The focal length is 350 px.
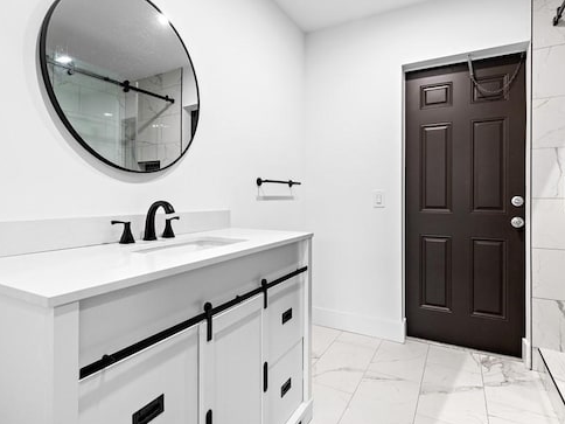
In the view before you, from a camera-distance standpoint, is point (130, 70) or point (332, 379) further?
point (332, 379)

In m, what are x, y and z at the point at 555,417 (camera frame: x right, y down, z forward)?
(1.23, 0.93, 1.72)

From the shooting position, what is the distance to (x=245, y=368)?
1157mm

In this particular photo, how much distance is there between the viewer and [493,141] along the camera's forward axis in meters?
2.35

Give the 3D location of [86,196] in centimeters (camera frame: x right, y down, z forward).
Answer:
(-69, -5, 119)

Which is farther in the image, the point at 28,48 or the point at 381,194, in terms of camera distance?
the point at 381,194

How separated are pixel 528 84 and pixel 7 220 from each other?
2.71m

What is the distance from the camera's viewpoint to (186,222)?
1.59 m

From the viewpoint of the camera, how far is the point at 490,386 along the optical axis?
198cm

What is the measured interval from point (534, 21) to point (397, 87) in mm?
802

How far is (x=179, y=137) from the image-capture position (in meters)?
1.57

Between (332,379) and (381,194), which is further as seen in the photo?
(381,194)

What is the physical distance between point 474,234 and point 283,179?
1.32 m

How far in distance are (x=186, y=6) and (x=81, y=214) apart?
3.59ft

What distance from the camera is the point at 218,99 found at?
1.85 m

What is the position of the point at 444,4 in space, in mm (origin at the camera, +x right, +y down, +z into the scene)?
(1059, -1375, 2368)

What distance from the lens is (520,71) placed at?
2.29m

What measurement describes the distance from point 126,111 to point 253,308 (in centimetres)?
89

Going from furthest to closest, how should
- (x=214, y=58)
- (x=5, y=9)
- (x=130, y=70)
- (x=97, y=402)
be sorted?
(x=214, y=58), (x=130, y=70), (x=5, y=9), (x=97, y=402)

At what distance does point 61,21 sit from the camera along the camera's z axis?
1084 millimetres

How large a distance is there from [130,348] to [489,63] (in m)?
2.63

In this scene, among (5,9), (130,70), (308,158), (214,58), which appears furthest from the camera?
(308,158)

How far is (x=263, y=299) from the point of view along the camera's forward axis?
1.25 metres
